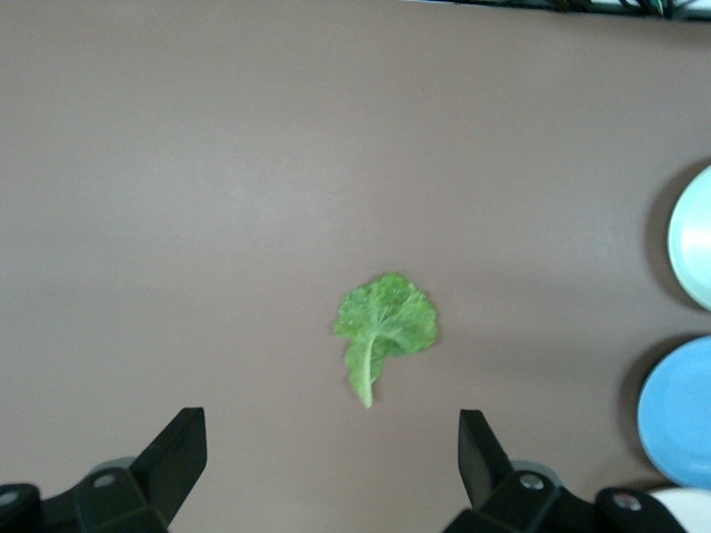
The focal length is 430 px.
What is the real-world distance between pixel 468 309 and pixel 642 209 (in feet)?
0.824

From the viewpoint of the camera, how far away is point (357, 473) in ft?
1.940

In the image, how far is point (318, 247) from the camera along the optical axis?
1.879ft

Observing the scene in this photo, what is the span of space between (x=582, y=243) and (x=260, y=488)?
0.547 metres

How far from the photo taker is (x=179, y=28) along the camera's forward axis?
56.4 centimetres

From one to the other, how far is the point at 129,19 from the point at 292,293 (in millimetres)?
425

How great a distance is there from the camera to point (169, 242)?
0.587 meters

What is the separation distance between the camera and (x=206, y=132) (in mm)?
572

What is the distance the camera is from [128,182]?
1.917 ft

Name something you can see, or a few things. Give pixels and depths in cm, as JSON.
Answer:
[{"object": "mint", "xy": [694, 238], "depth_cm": 52.2}, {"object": "lettuce", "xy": [386, 324], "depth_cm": 55.5}]

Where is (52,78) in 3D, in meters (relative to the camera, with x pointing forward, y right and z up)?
(0.581, -0.417, 0.263)

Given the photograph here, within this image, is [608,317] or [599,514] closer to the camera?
[599,514]

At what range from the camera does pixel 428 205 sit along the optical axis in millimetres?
558

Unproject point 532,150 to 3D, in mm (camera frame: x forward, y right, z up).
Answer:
(543, 220, 153)

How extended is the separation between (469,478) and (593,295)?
1.621 ft

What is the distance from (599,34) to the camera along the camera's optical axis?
527 mm

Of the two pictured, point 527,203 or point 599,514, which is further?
point 527,203
